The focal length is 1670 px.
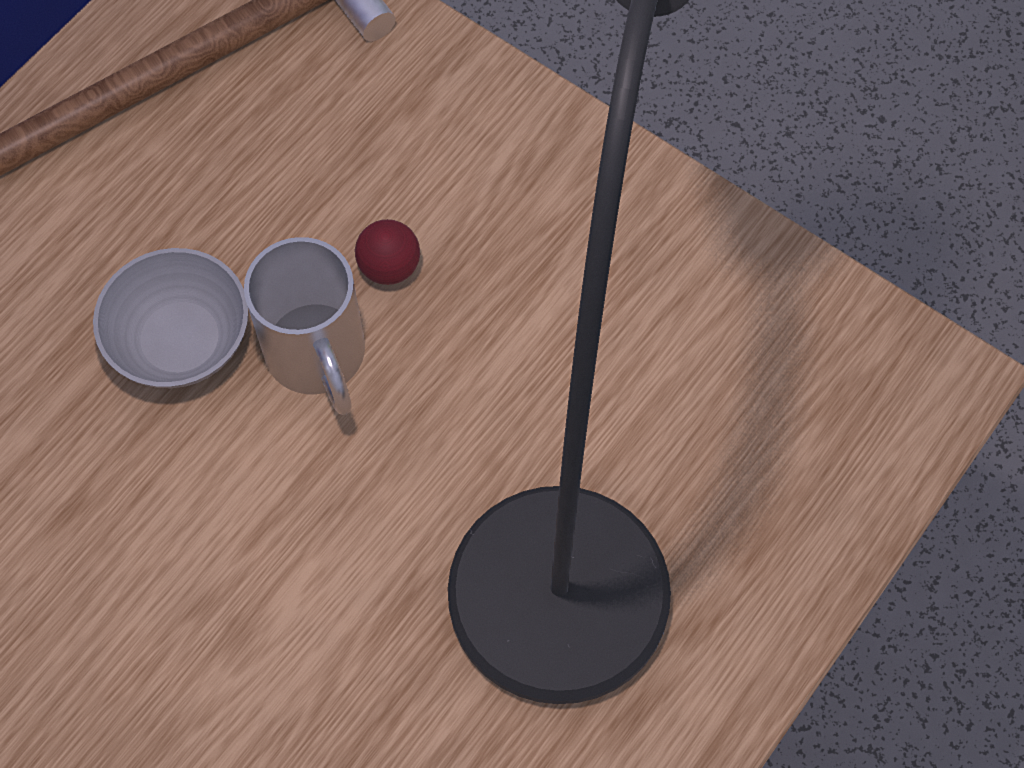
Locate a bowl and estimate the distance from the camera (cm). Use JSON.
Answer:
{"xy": [170, 318], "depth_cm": 109.1}

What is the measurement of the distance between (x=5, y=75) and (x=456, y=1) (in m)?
0.685

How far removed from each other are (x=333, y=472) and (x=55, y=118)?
0.316 meters

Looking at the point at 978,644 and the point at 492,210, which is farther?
the point at 978,644

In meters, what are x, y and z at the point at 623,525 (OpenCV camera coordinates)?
(0.068, 0.086, 1.019)

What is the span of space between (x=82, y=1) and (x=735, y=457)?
75.4cm

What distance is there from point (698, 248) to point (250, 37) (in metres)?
0.348

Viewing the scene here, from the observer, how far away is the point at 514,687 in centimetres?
98.1

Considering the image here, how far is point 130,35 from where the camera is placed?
1.187 metres

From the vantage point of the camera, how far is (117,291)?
1075 mm

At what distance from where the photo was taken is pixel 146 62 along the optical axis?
1.148m

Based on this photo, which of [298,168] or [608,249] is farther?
[298,168]

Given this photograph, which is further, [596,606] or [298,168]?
[298,168]

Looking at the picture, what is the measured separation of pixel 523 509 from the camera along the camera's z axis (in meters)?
1.023

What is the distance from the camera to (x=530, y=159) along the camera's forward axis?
1.146 meters

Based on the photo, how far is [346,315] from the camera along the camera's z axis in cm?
100.7

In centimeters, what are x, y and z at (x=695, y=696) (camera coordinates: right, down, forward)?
(10.9, 18.6, 99.4)

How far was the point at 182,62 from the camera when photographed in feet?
3.782
